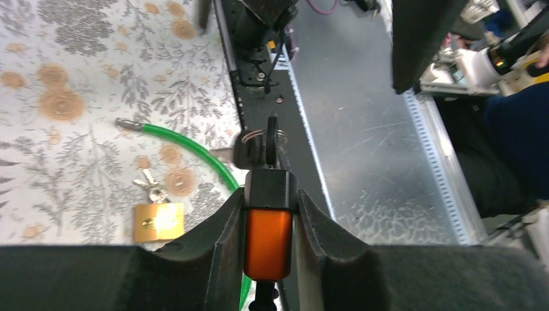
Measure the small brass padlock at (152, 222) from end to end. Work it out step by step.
Physical size ≈ 5.6 cm
Edge pixels: (135, 223), (183, 221)
Size in pixels = √((183 - 135)² + (223 - 221)²) = 48 px
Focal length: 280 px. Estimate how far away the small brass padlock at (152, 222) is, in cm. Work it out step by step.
Depth = focal length · physical size / size in pixels = 280 · 5.6 / 48 = 32.7 cm
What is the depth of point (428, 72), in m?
0.78
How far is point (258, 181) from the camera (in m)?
0.11
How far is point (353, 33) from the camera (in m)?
0.69
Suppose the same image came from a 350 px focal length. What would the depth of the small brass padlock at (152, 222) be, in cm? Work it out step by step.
Depth = focal length · physical size / size in pixels = 350 · 5.6 / 48 = 40.8 cm
